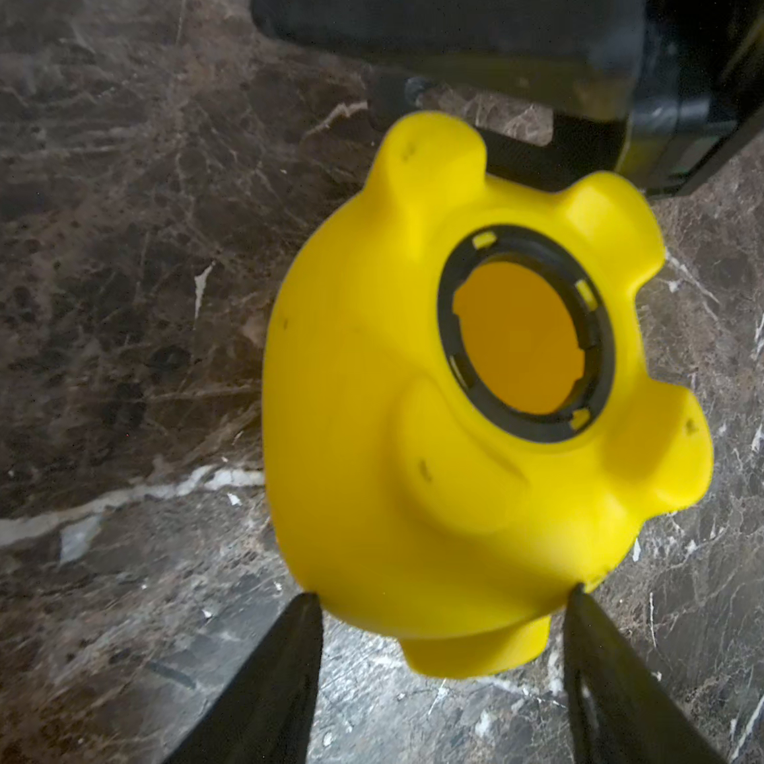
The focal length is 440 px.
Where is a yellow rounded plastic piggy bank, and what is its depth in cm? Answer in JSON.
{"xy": [478, 443], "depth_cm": 7.8}
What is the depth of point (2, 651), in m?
0.120
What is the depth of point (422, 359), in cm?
7.7
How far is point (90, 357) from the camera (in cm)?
13.3
